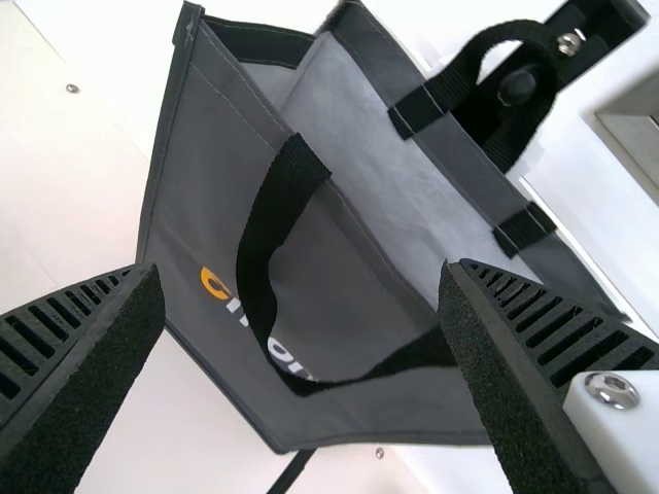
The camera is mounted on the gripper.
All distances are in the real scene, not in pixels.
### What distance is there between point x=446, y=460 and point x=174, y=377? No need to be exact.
37 centimetres

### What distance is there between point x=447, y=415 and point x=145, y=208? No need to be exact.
29 centimetres

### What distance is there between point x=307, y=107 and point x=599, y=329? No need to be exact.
29 centimetres

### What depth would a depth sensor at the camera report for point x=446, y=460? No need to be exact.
53 centimetres

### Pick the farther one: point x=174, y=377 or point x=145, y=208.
Point x=174, y=377

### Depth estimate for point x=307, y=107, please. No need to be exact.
33 centimetres

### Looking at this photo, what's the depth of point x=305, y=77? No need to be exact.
31 centimetres

